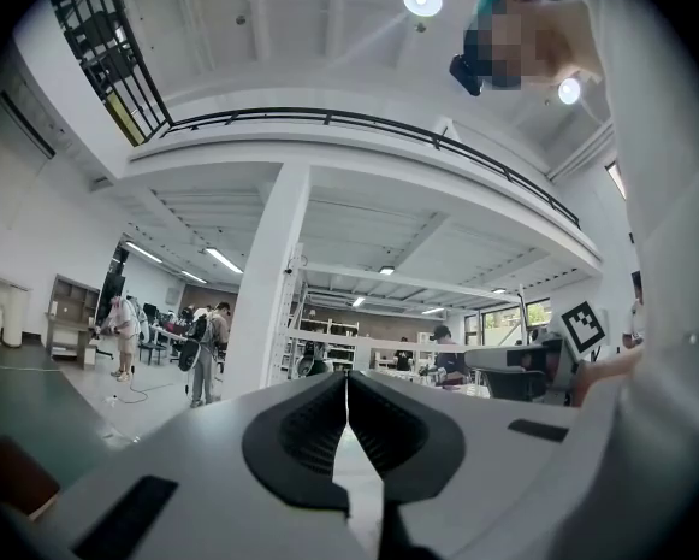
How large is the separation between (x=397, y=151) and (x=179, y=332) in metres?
5.455

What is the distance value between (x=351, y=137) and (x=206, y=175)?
137.8 cm

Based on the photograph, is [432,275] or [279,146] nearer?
[279,146]

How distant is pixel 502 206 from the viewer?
4.694 feet

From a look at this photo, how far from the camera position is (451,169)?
1.376 metres

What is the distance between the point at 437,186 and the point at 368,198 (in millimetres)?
752

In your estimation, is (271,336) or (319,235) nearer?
(271,336)

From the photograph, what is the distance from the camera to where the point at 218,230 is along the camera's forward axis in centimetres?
269.2

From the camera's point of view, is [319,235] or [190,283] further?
[190,283]

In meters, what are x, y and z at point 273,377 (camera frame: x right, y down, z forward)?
(-0.429, 0.555, 0.910)

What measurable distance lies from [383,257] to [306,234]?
137.7cm

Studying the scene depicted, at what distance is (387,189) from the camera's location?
1.423 metres

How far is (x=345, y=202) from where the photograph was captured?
1981mm

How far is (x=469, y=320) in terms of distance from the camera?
4996 mm

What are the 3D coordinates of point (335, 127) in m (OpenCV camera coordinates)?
(-0.113, -1.298, 1.283)

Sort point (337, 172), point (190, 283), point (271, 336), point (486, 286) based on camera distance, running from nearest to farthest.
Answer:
point (271, 336) → point (337, 172) → point (486, 286) → point (190, 283)

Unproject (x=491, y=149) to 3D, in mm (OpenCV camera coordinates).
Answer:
(2891, -2650, 2715)

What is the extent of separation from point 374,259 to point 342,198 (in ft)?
5.142

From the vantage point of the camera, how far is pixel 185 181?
4.463 ft

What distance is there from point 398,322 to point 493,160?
4.083 m

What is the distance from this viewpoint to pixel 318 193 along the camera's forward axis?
1.867 m

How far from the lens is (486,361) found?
0.180 metres

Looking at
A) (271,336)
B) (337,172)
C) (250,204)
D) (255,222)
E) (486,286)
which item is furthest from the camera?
(486,286)
